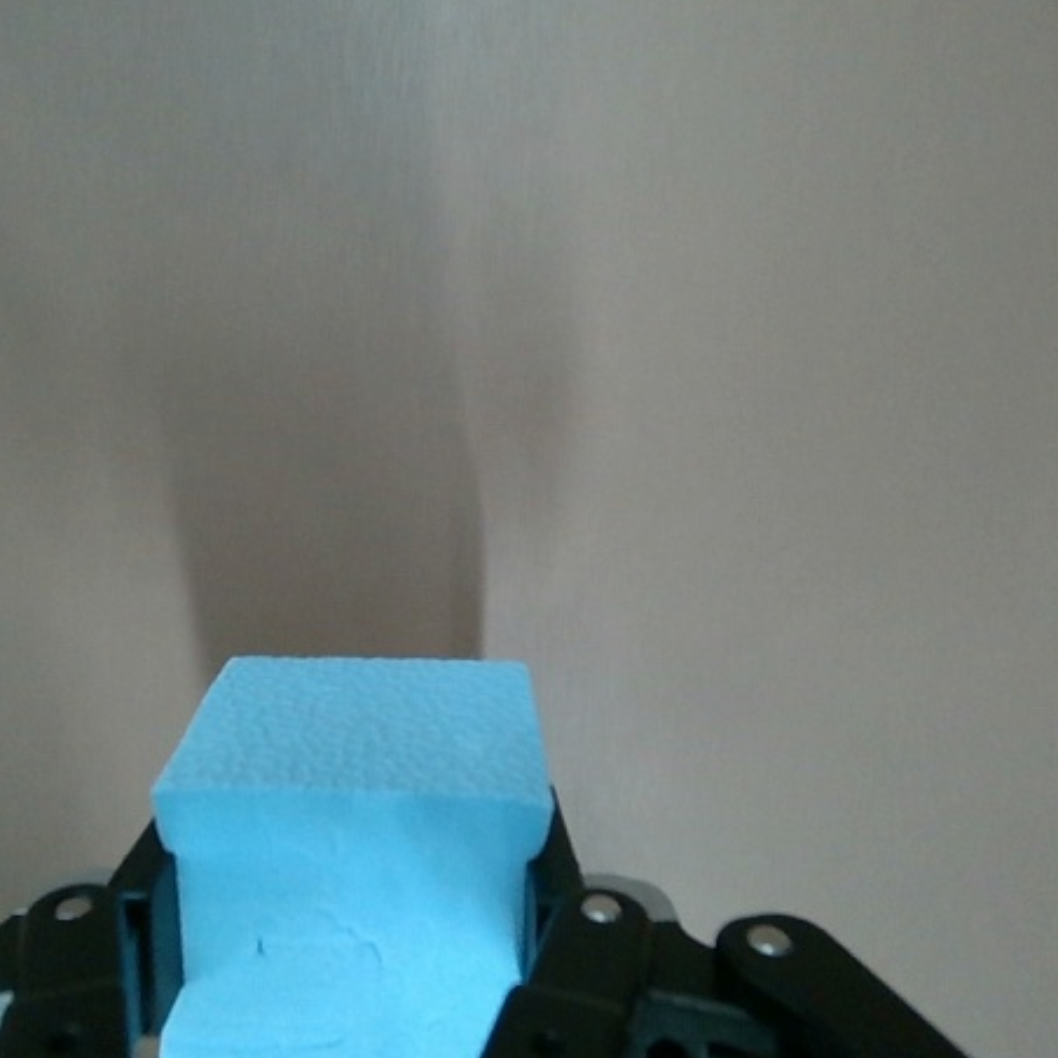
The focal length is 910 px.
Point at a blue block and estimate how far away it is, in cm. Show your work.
Position in the image: (356, 806)
Edges: (179, 863), (525, 863)
Apparent span = 525 − 179 = 346 px
Physical span ≈ 4.9 cm
Depth = focal length × physical span / apparent span = 910 × 4.9 / 346 = 12.9 cm
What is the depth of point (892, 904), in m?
0.236
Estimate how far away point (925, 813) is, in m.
0.232
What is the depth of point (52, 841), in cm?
22.9
